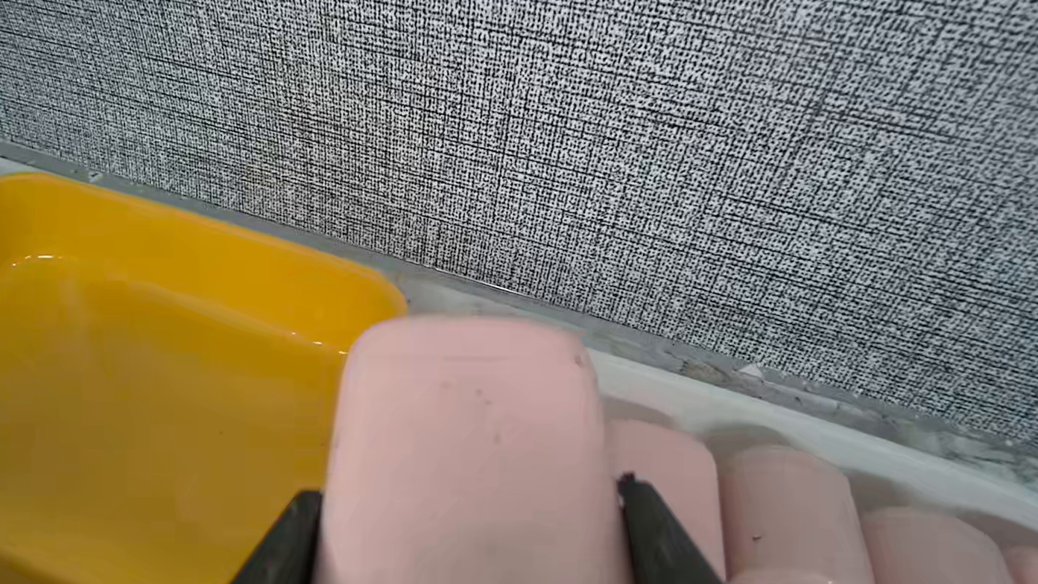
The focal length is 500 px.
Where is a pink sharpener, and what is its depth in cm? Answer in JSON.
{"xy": [460, 395], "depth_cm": 8.6}
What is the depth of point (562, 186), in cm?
39.6
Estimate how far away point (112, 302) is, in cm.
38.5
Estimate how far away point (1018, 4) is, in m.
0.259
